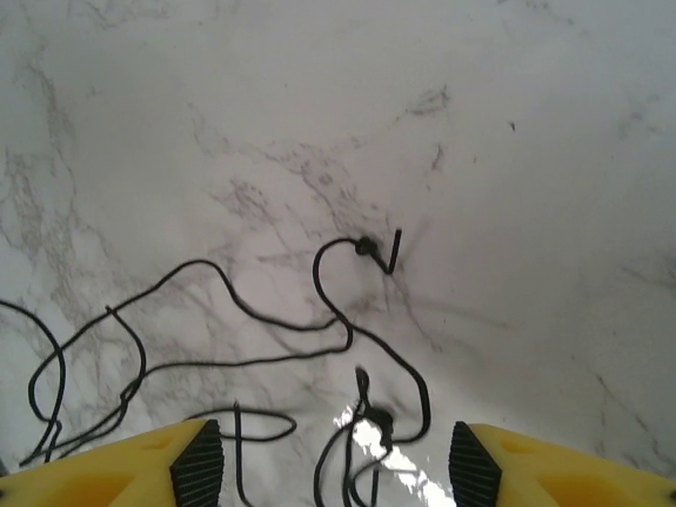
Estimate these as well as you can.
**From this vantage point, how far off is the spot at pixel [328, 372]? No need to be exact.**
16 centimetres.

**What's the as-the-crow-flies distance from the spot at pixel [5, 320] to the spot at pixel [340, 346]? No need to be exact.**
Straight line: 24 centimetres.

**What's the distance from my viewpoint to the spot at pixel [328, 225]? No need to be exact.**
Depth: 17 centimetres.

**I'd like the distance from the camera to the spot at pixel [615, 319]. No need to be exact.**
It's about 12 centimetres away.

